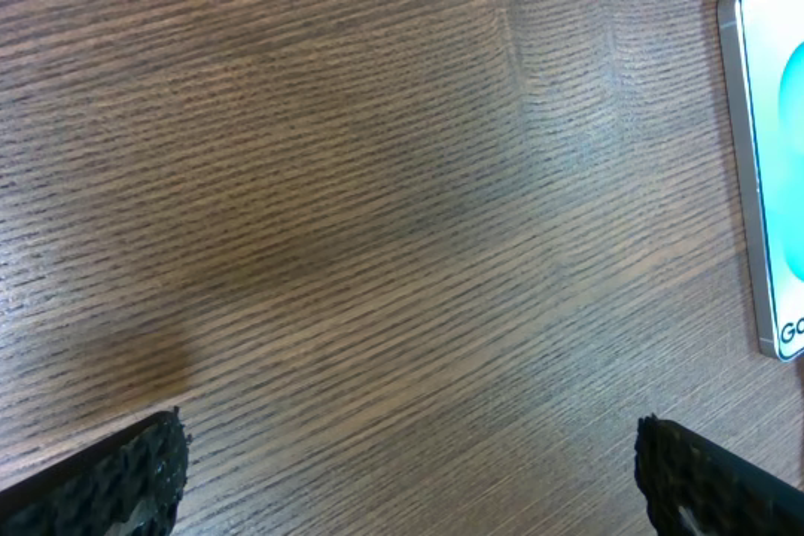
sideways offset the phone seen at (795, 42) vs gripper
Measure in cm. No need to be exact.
My estimate is 13 cm to the right.

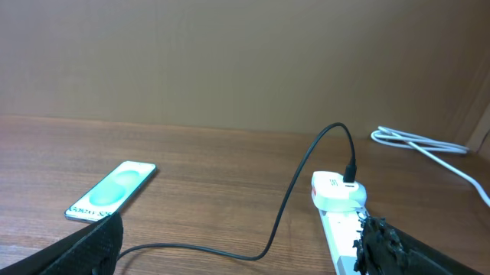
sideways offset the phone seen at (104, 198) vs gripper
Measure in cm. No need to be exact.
My estimate is 21 cm to the left.

